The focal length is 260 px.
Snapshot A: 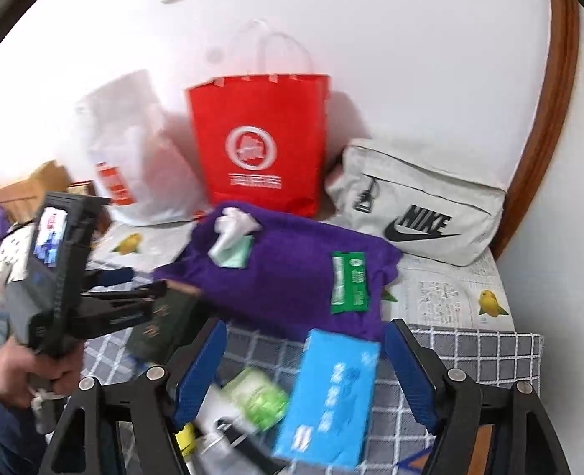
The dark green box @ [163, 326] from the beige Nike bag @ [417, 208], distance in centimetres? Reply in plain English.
Straight line: 42.8 centimetres.

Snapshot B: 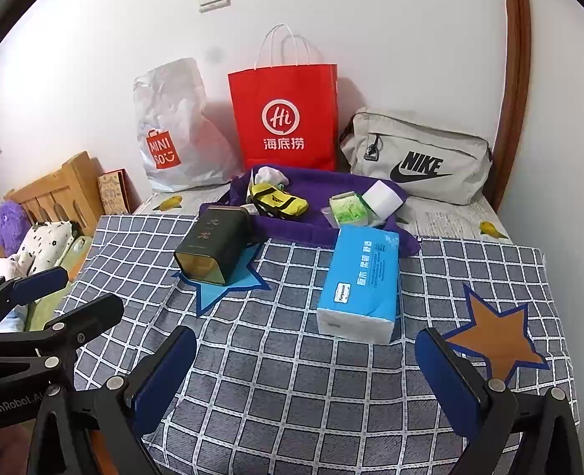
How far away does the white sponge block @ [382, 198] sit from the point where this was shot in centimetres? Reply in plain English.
Estimated at 42.2 centimetres.

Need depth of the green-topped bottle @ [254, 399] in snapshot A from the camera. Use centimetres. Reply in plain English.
It's 26.2 centimetres away.

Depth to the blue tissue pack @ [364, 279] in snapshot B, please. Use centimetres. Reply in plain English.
Around 28.8 centimetres.

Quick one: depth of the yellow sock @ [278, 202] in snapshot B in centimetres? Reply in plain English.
Roughly 47.6 centimetres from the viewpoint.

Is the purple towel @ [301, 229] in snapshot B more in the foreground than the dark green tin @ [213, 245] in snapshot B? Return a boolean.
False

